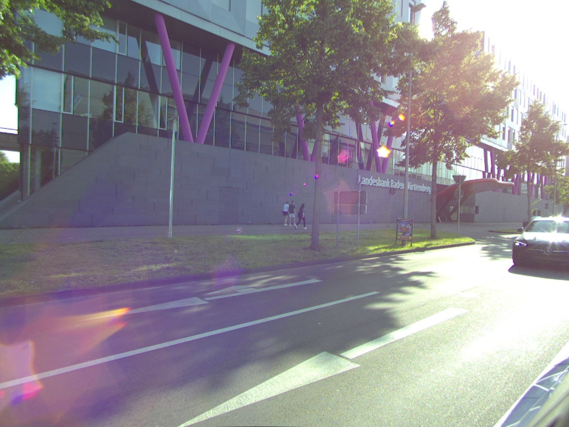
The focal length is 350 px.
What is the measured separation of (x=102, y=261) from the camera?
28.0 ft

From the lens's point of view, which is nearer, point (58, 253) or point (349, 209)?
point (58, 253)

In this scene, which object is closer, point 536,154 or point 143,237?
point 143,237

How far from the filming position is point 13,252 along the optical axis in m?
9.21

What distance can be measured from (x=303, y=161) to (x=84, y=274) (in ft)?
73.6

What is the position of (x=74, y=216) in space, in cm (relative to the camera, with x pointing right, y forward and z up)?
(-1037, 1676, -14)

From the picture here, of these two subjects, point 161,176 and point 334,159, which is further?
point 334,159

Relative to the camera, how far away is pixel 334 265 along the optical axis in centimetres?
999

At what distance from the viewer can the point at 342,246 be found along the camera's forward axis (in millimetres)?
13957

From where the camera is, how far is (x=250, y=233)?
55.2ft

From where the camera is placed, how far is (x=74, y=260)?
8597mm

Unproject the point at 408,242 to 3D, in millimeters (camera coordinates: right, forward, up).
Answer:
(5547, 16244, -1225)

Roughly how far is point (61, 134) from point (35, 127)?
1.22 m

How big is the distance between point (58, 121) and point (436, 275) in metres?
19.4

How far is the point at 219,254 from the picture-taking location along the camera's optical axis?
10602 mm

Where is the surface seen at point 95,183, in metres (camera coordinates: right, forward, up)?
(-9.63, 17.41, 1.49)

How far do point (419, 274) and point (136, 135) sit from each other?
52.5 feet

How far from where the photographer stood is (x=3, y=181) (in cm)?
2746

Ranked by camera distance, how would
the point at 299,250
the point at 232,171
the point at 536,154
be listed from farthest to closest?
the point at 536,154, the point at 232,171, the point at 299,250

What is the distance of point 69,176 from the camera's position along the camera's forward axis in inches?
651

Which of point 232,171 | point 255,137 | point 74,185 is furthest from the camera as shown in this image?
point 255,137

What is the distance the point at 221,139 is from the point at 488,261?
721 inches

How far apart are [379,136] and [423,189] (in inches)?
353
